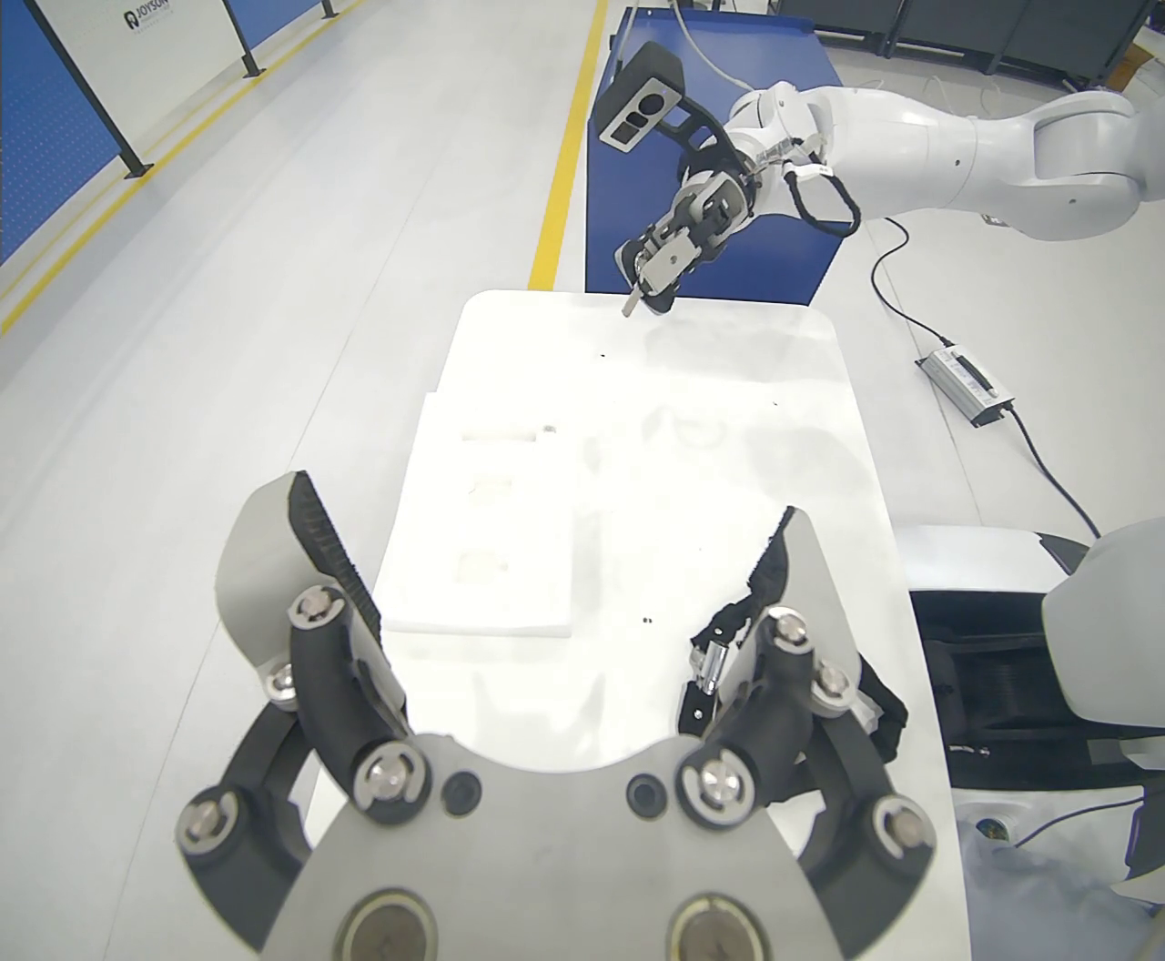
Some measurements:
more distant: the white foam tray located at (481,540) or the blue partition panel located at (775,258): The blue partition panel
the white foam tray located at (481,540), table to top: 39 mm
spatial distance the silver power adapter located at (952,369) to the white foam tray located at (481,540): 1639 mm
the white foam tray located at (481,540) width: 198 mm
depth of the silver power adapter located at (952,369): 1320 mm
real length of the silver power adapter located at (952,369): 282 mm
